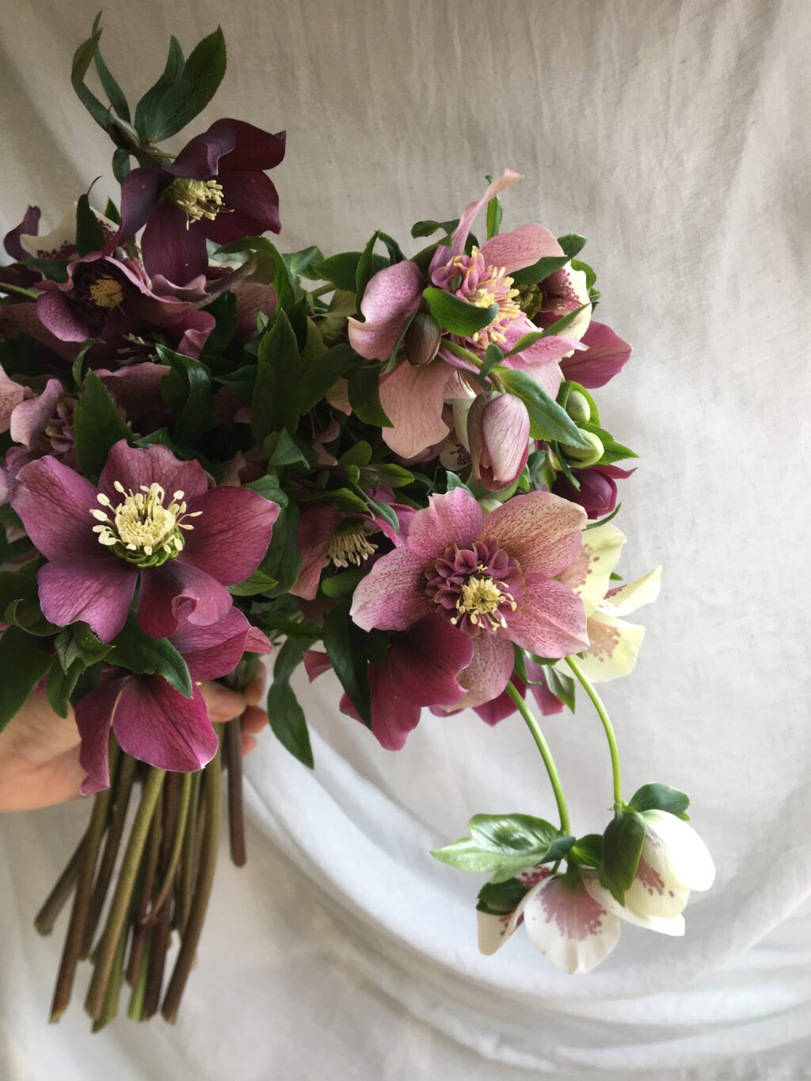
1. From the camera's point of view, which is nearer: the white hellebore flower at column 608, row 606 or the green leaf at column 276, row 382?
the green leaf
2. depth of the drooping flower head at column 139, row 539
30.9 centimetres
3. If you measured from the camera, would the green stem at column 604, row 725 or the hellebore flower at column 471, row 287 be closer?
the hellebore flower
4. The point at column 139, row 538 further away than the point at column 785, row 482? Reply YES or NO.
NO
5. What's the distance to the point at column 729, row 177 from the camera position?
48.1 centimetres
6. please estimate depth for the point at column 268, row 52
49.7 centimetres
